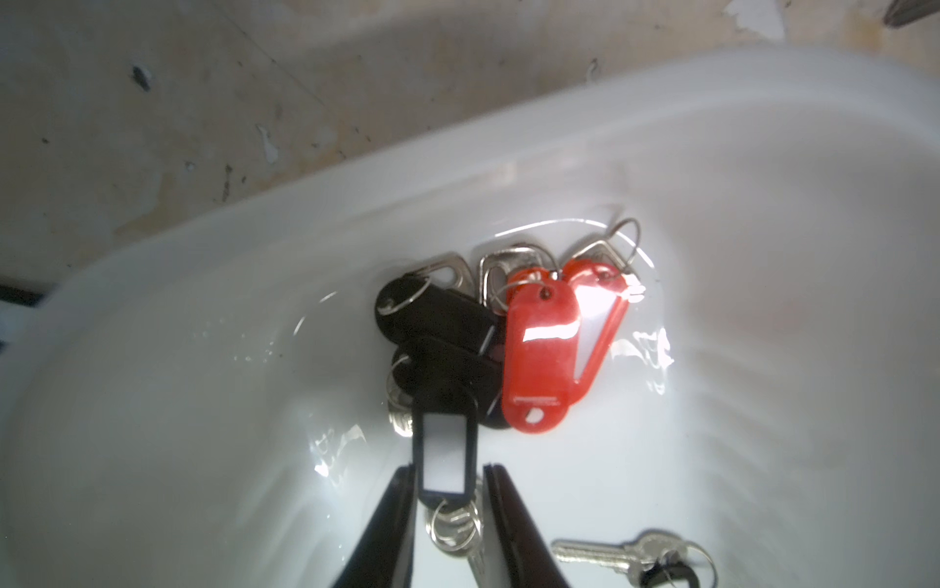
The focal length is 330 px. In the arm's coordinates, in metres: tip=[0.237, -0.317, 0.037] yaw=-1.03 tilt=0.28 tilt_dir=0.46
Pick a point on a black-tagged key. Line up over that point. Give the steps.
Black-tagged key: pixel (445, 407)
Going straight down, the gripper lands at: (459, 478)
Offset right in the image ≈ -0.005 m
Offset up in the image ≈ 0.019 m
Image right, in the arm's axes = (cos(yaw), sin(yaw)) = (cos(-1.03), sin(-1.03)) = (0.515, -0.857)
Image up, in the arm's axes = (-sin(yaw), cos(yaw)) = (0.857, 0.515)
Move = offset right · image right + offset up · image up = -0.005 · (0.515, -0.857) + 0.019 · (0.857, 0.515) = (0.014, 0.014) m
Goal = tip + move = (0.237, -0.317) + (0.014, 0.014) = (0.251, -0.303) m
Length of the move = √(0.014² + 0.014²) = 0.01980 m
Lined up to begin with (within 0.02 m)? 0.01980 < 0.02, so yes
